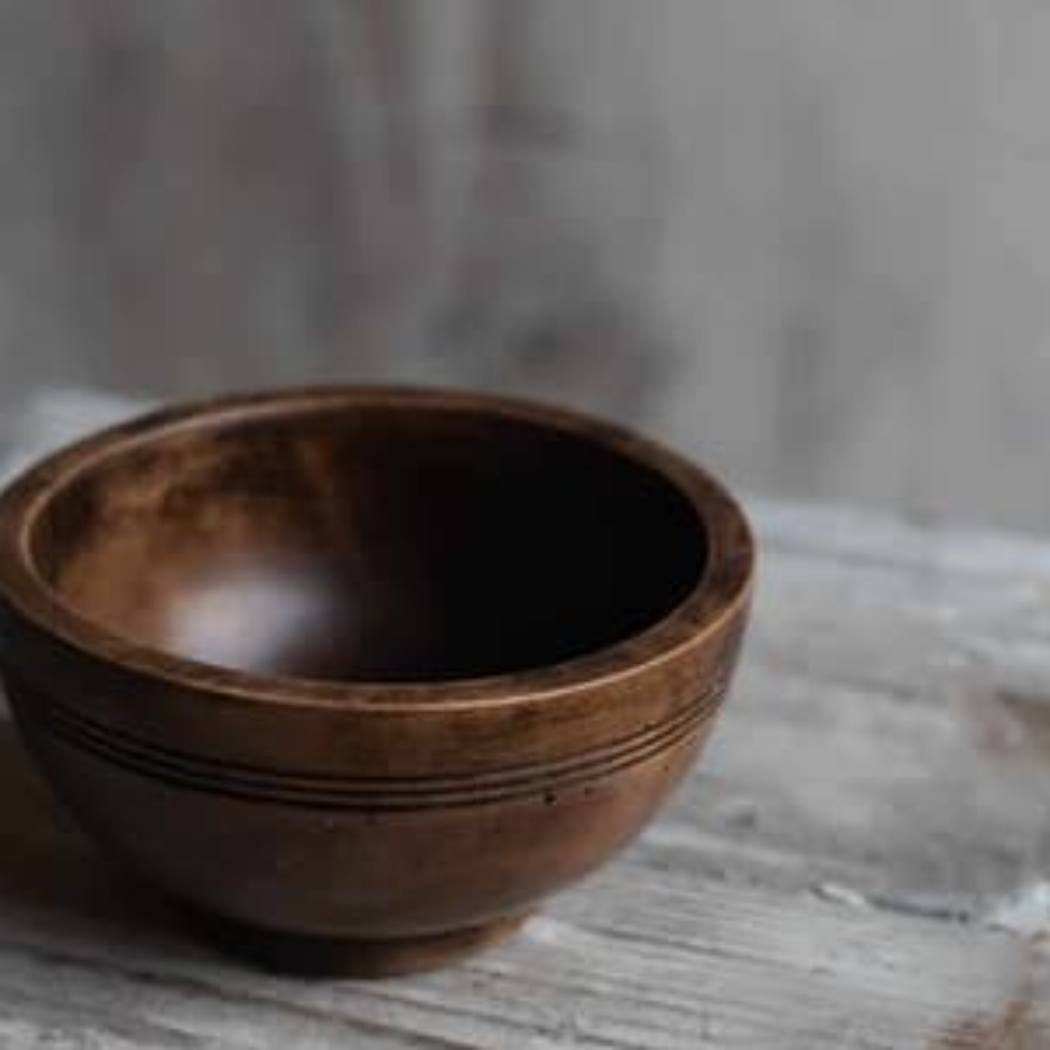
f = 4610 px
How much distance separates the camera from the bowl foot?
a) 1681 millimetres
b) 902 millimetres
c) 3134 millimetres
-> b) 902 millimetres
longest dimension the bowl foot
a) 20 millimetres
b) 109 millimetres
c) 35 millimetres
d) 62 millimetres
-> d) 62 millimetres
